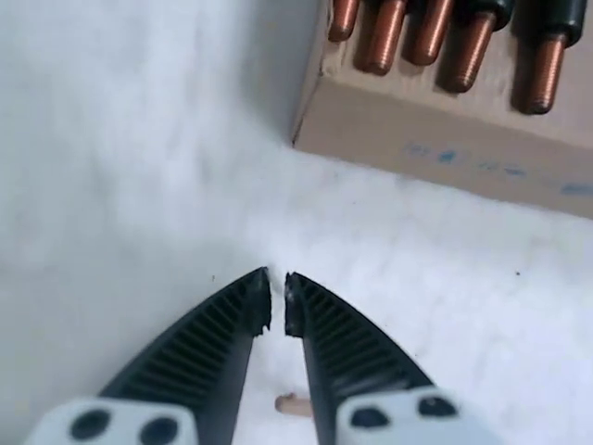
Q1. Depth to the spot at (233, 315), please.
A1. approximately 11.4 cm

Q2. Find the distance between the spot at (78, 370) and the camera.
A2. approximately 14.2 cm

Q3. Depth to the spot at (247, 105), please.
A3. approximately 16.8 cm

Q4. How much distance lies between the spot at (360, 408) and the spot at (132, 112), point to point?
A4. approximately 13.0 cm

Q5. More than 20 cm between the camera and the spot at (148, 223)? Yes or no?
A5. no

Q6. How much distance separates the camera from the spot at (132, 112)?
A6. approximately 15.4 cm

